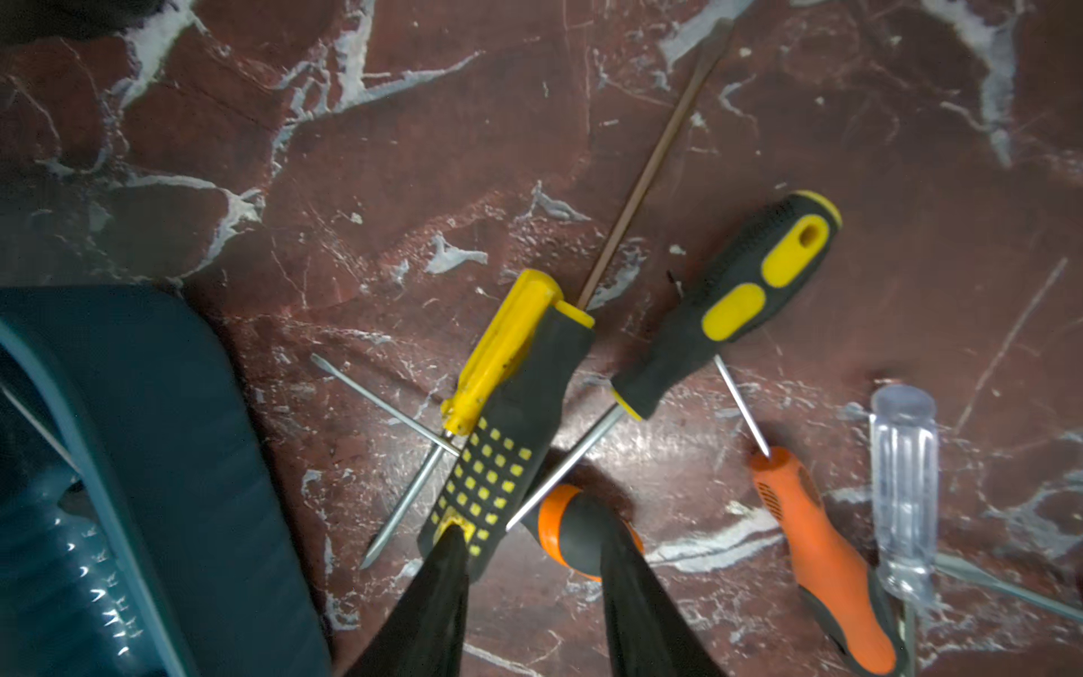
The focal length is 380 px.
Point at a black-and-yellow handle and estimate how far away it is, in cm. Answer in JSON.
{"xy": [765, 266], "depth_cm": 11.2}
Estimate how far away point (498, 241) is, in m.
0.15
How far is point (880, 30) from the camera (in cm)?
11.6
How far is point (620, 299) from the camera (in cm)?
14.4
